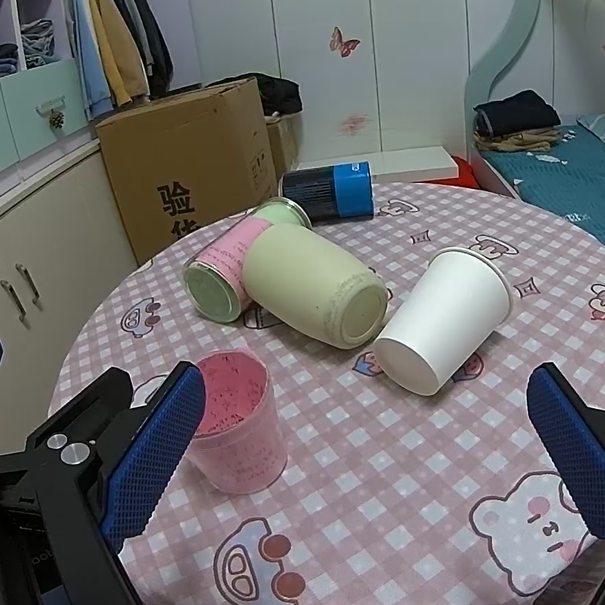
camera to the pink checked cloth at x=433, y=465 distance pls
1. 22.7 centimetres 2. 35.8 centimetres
1

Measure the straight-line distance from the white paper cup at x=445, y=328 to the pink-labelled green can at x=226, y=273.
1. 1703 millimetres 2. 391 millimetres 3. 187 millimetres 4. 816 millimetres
3

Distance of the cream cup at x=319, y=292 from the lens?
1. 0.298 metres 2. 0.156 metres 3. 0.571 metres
1

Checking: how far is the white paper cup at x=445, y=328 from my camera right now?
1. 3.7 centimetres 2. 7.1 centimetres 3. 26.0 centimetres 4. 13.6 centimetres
3

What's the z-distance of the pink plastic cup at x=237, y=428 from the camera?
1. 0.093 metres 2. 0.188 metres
2

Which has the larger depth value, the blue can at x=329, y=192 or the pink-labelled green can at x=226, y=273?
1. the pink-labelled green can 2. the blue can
2

